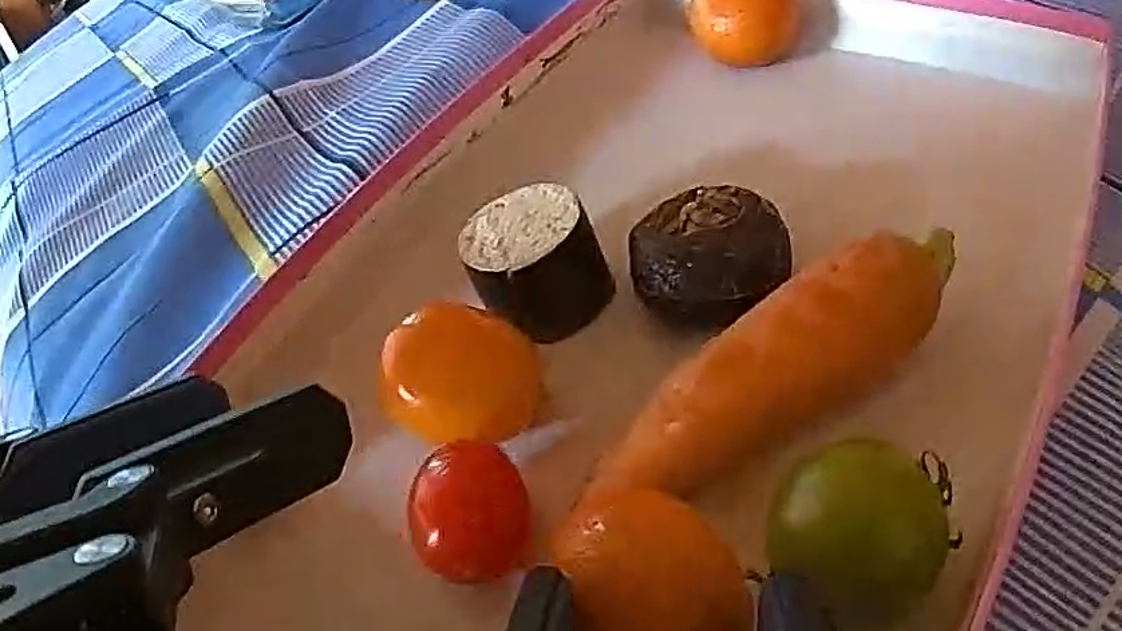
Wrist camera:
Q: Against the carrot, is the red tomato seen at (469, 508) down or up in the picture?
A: Down.
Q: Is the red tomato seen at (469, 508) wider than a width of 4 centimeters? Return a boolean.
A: False
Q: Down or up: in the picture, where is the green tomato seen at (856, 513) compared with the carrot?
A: Down.
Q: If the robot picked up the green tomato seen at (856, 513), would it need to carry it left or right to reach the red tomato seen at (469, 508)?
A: Left.
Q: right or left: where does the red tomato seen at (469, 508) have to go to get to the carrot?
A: Right.
